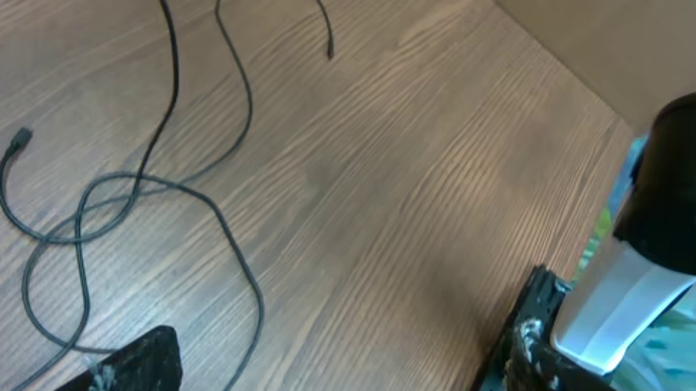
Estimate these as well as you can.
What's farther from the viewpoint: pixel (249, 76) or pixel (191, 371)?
Pixel (249, 76) is the farther one.
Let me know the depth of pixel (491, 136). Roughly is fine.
It's roughly 73 cm from the lens.
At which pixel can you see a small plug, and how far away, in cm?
(17, 141), 49 cm
